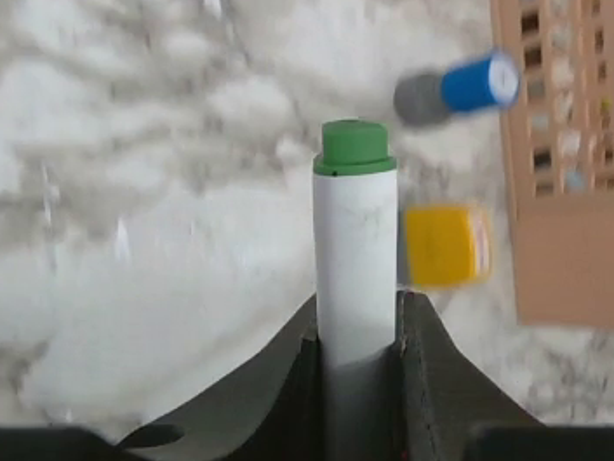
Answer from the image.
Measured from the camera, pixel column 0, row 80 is 10.3 in away.
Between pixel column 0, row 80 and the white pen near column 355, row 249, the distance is 8.1 in.
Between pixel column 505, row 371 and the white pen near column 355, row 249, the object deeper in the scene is pixel column 505, row 371.
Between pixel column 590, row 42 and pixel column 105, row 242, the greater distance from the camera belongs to pixel column 590, row 42.
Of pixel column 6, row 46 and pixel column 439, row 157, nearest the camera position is pixel column 6, row 46.
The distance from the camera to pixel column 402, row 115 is 14.4 in.
